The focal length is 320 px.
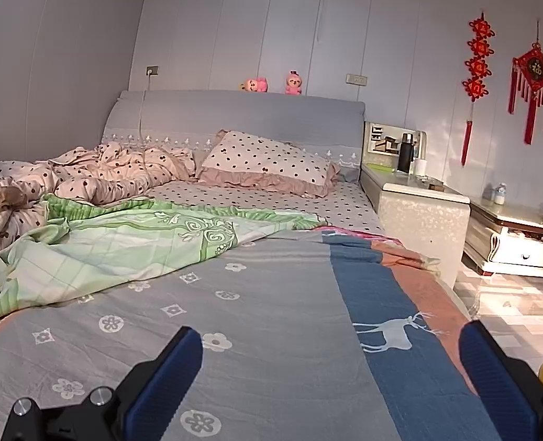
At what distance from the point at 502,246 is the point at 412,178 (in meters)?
0.887

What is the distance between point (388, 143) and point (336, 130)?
0.393 meters

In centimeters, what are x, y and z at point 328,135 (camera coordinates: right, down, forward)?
(37.3, -58.0, 211.0)

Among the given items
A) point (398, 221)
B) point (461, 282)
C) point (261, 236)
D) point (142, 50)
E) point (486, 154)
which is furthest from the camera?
point (142, 50)

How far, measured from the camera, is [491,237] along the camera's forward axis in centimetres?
181.3

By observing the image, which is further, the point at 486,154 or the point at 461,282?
the point at 486,154

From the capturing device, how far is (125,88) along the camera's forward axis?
8.159ft

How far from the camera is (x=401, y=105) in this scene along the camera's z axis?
2.264 metres

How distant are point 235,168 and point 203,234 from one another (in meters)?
0.992

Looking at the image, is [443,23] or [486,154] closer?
[443,23]

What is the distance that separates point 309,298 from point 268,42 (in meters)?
2.304

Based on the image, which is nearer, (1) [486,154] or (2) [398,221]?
(2) [398,221]

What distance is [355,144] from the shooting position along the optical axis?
6.855 feet

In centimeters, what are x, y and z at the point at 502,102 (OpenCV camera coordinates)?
(189.5, -105.6, 208.1)

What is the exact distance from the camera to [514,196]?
2.275 m

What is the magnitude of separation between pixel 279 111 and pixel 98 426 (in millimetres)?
2278

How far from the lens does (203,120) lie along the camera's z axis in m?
2.203

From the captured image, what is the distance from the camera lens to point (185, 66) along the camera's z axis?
243.0cm

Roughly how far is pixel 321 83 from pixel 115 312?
227.7cm

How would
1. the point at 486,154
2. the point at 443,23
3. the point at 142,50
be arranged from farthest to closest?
1. the point at 142,50
2. the point at 486,154
3. the point at 443,23

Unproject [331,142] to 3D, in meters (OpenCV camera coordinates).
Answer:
(0.389, -0.529, 2.096)

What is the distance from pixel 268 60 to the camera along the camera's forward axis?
7.644ft

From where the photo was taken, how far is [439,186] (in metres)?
1.458
